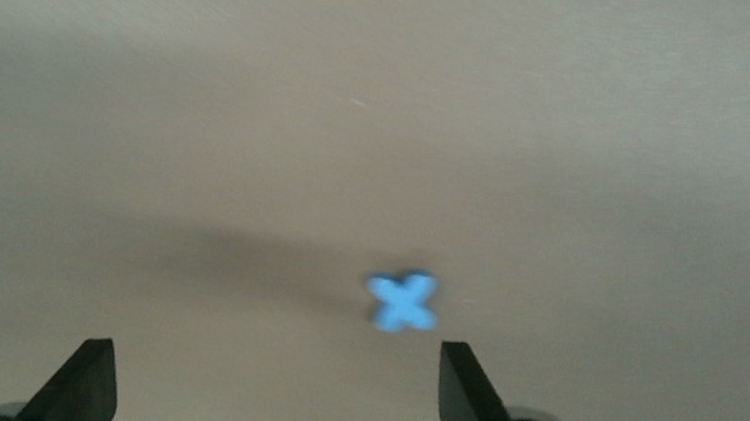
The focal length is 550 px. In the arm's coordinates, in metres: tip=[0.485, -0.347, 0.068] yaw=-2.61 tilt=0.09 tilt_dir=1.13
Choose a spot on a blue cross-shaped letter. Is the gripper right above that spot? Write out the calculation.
Blue cross-shaped letter: at (403, 296)
Going straight down, the gripper lands at: (302, 281)
Error right in the picture ≈ 0.043 m
Error up in the picture ≈ -0.003 m
Picture right, in the arm's axes = (cos(yaw), sin(yaw)) = (cos(-2.61), sin(-2.61)) = (-0.862, -0.507)
Picture up, in the arm's axes = (-sin(yaw), cos(yaw)) = (0.507, -0.862)
Move = error right · picture right + error up · picture up = 0.043 · (-0.862, -0.507) + (-0.003) · (0.507, -0.862) = (-0.039, -0.019) m
Target = tip + move = (0.485, -0.347) + (-0.039, -0.019) = (0.446, -0.366) m
Length of the move = √((-0.039)² + (-0.019)²) = 0.043 m
Lined up (within 0.02 m)? 0.043 ≥ 0.02, so no
